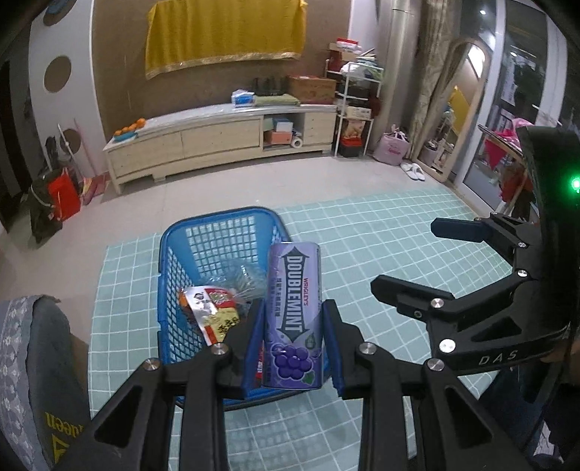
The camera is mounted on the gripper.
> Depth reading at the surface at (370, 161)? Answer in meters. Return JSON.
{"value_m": 1.74}
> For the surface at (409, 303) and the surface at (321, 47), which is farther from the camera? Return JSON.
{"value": "surface at (321, 47)"}
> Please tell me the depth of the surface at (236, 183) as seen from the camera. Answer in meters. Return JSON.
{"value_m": 1.37}
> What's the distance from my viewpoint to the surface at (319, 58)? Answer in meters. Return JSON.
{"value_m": 1.43}
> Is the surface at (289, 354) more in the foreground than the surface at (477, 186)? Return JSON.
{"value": true}
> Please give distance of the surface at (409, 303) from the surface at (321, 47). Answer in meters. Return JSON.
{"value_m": 1.99}
